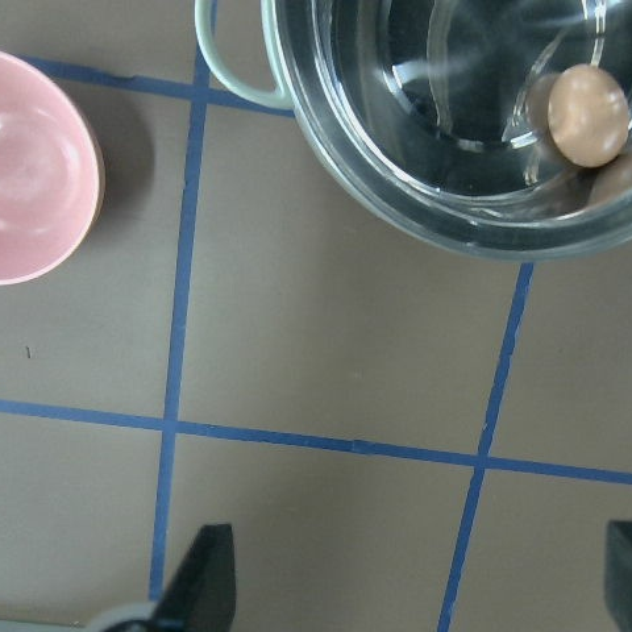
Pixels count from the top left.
> Checking alignment with the egg located at (589, 104): does the arm go left or right? Reply in plain English.
Should be right.
> What distance is the egg located at (589, 104) from the camera at? Reply in plain English.
Approximately 13.3 inches.
> gap between jaw tips and the bowl located at (24, 167)? Reply in plain English.
It's 14.0 inches.
